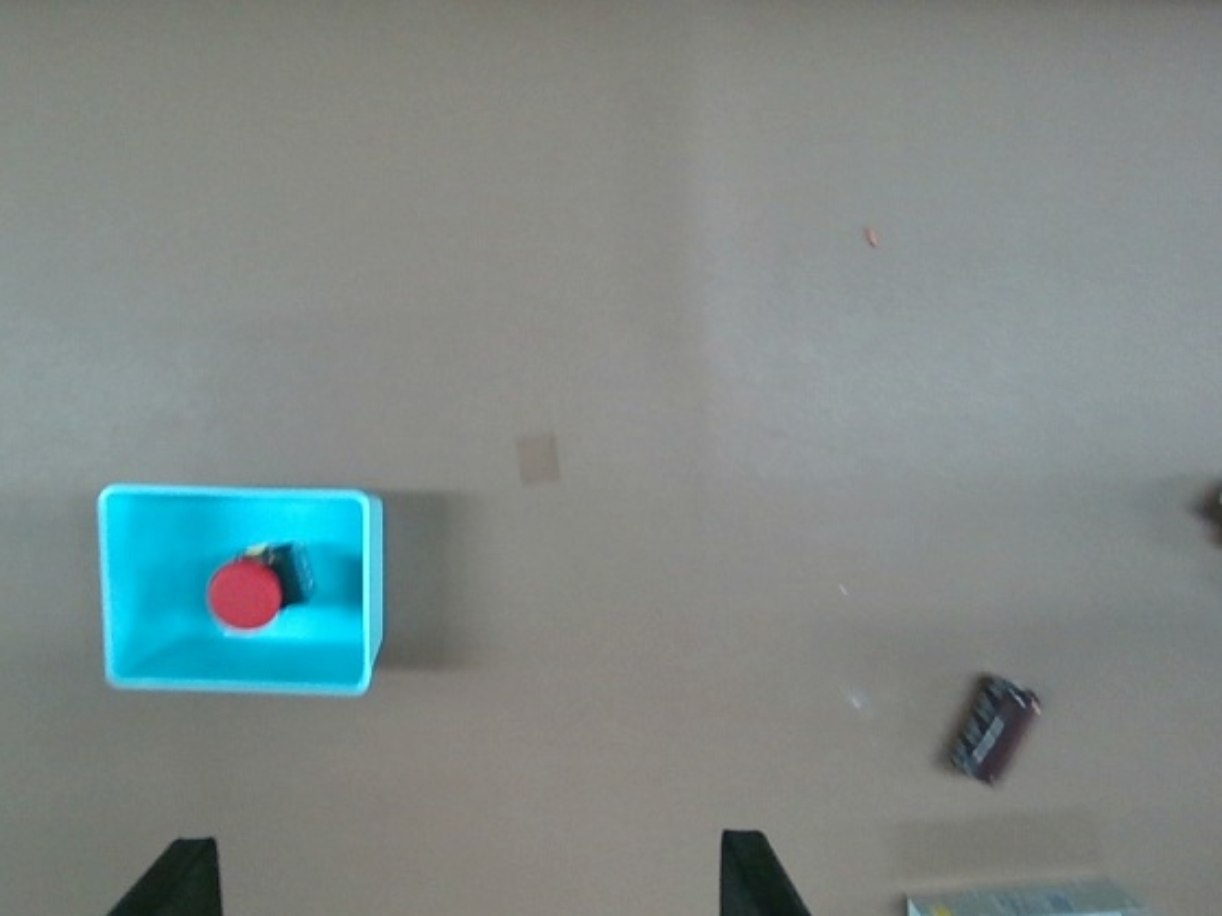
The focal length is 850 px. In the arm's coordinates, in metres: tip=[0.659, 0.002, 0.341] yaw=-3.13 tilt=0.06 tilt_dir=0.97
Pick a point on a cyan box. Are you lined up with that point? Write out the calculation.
Cyan box: at (130, 573)
Spot straight below the gripper: (533, 557)
Error right in the image: about -0.223 m
Error up in the image: about 0.003 m
Image right, in the arm's axes = (cos(yaw), sin(yaw)) = (cos(-3.13), sin(-3.13)) = (-1.000, -0.012)
Image up, in the arm's axes = (-sin(yaw), cos(yaw)) = (0.012, -1.000)
Move = error right * image right + error up * image up = -0.223 * (-1.000, -0.012) + 0.003 * (0.012, -1.000) = (0.223, 0.000) m
Target = tip + move = (0.659, 0.002) + (0.223, 0.000) = (0.882, 0.002) m
Distance to move = sqrt(0.223^2 + 0.000^2) = 0.223 m
Lined up (within 0.02 m)? 0.223 >= 0.02, so no
